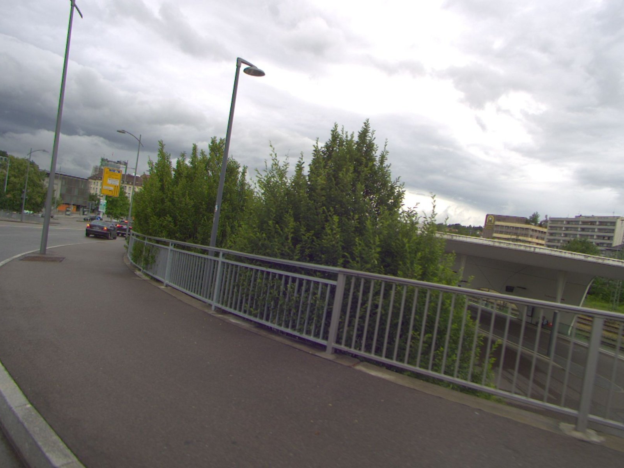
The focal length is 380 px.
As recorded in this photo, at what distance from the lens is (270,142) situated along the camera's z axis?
5.81 metres

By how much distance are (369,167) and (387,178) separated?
0.43 metres

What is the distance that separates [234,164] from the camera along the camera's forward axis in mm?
10925

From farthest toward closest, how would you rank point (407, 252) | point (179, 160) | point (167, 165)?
1. point (167, 165)
2. point (179, 160)
3. point (407, 252)

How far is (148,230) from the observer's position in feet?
32.4

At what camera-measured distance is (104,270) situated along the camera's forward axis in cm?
1040

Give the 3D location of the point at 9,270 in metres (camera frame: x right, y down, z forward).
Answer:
(-6.84, 0.80, 8.89)

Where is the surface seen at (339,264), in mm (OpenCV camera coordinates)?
(371, 394, 5133)

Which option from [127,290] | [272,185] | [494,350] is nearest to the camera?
[272,185]

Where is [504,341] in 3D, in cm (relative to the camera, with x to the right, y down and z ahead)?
(1635, 878, 3203)

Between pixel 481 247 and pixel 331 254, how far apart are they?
19855mm

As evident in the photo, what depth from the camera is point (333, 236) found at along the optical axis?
17.6ft

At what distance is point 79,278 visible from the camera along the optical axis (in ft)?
28.0

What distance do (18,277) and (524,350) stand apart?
3266cm

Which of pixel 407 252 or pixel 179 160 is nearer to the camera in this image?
pixel 407 252

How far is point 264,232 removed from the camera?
6.13 metres

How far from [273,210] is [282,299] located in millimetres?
1387

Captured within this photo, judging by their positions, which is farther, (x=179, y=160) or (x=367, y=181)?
(x=179, y=160)

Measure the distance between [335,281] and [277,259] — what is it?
2.83 ft

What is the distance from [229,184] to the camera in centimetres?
1071

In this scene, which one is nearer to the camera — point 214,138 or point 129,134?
point 214,138

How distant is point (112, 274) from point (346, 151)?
6.94 meters

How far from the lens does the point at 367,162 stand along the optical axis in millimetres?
6388
